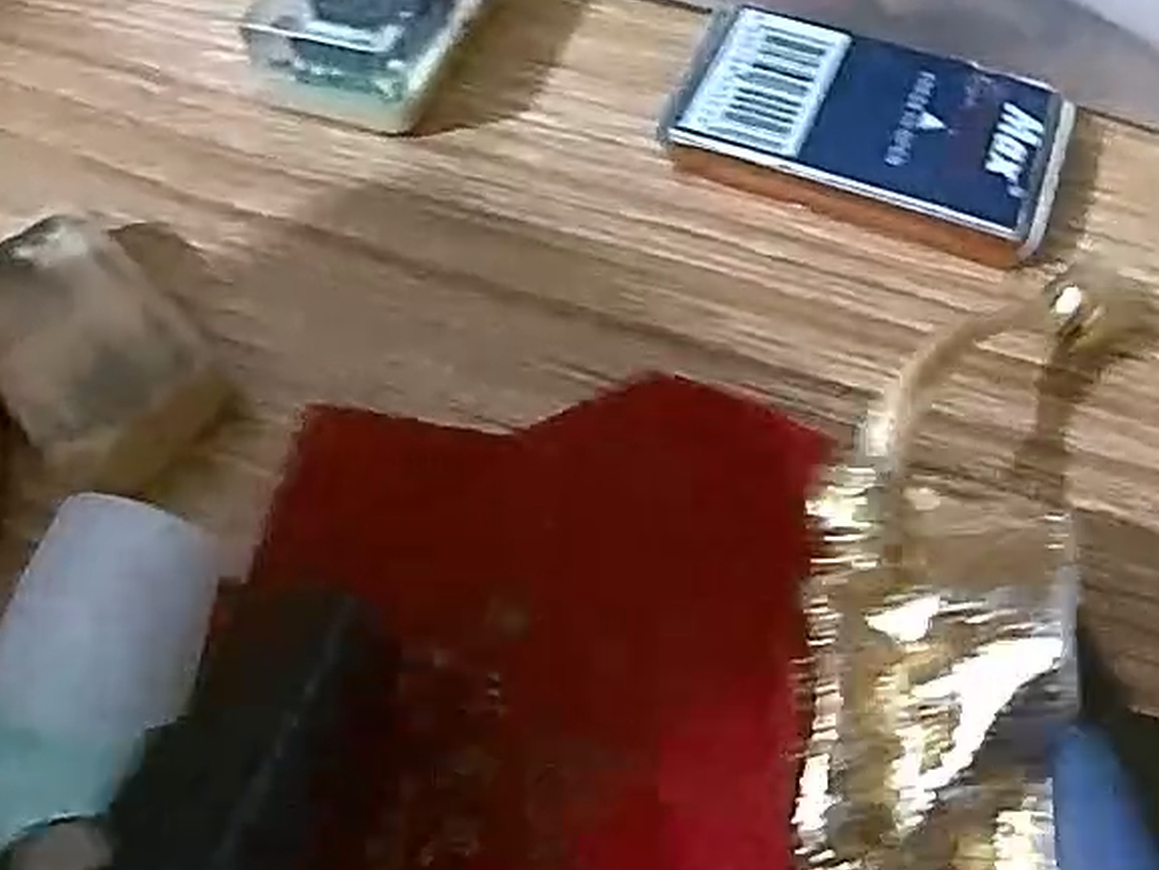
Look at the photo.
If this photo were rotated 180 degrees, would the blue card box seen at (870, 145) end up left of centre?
yes
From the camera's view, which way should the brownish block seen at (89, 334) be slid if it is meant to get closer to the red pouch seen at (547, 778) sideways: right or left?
right
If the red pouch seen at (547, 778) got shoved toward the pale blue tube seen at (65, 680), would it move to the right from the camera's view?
no
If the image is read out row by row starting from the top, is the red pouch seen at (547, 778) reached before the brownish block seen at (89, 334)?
no
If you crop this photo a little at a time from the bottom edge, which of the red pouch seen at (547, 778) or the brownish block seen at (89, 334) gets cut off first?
the red pouch
